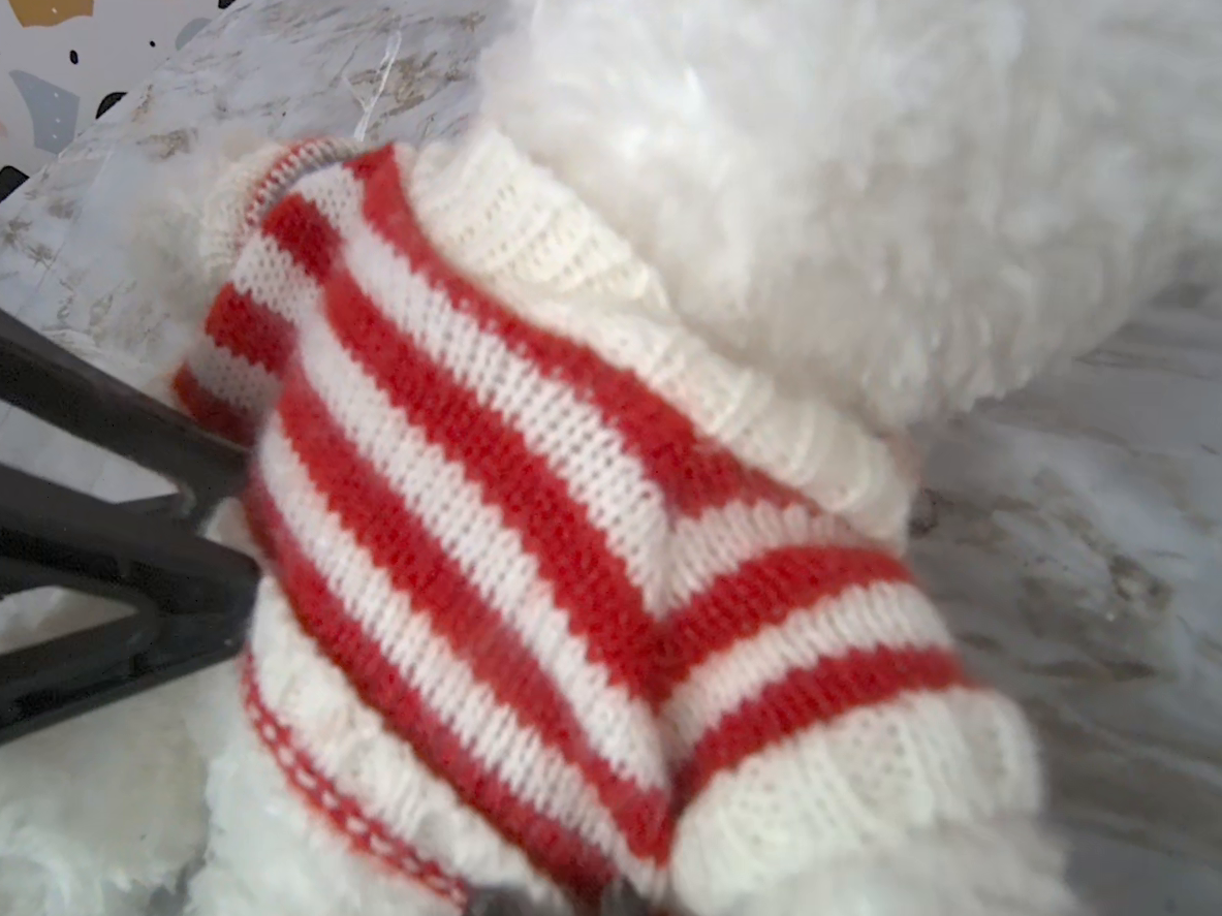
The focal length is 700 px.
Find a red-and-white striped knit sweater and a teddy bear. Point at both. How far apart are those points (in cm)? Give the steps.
Red-and-white striped knit sweater: at (604, 648), depth ~ 8.5 cm
Teddy bear: at (584, 355), depth ~ 8.7 cm
Offset across the image ~ 3.4 cm
Depth offset = 8.7 - 8.5 = 0.2 cm
Total distance = sqrt(offset across the image**2 + depth offset**2) = sqrt(3.4**2 + 0.2**2) = 3.4 cm
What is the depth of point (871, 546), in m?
0.092
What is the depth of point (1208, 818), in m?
0.114
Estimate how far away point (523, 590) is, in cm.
8.8
